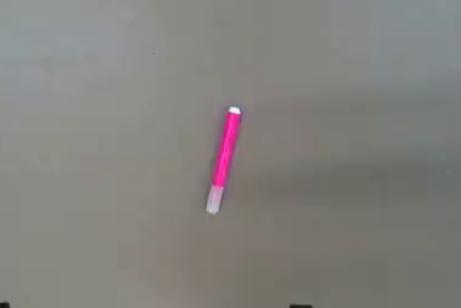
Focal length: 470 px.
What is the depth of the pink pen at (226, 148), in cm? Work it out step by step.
Actual span ≈ 13.2 cm
Opposite edges: (211, 212), (236, 107)
Span in pixels = √((236 - 211)² + (212 - 107)²) = 108 px
Depth = focal length × actual span / span in pixels = 470 × 13.2 / 108 = 57.4 cm
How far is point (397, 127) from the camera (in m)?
0.561
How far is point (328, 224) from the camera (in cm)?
58.6
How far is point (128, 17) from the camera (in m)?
0.550
